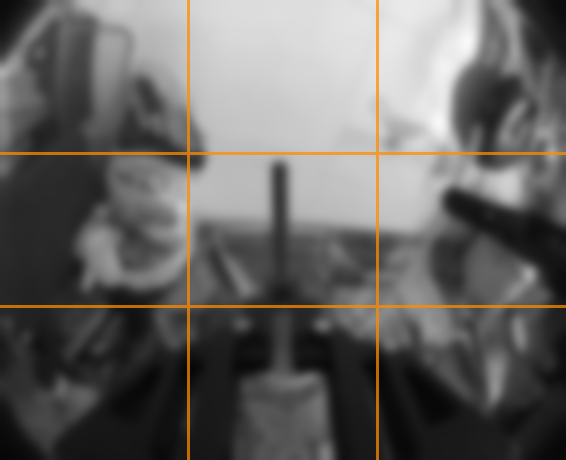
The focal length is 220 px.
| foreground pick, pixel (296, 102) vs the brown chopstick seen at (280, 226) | The brown chopstick seen at (280, 226) |
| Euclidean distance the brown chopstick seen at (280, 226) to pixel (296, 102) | 25 cm |
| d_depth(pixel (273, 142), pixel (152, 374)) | 27 cm |
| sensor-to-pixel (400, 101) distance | 26 cm |
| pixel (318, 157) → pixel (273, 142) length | 8 cm |
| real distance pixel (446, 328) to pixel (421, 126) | 45 cm |
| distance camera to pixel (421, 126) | 29 cm |
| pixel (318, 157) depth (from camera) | 34 cm |
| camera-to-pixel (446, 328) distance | 37 cm |
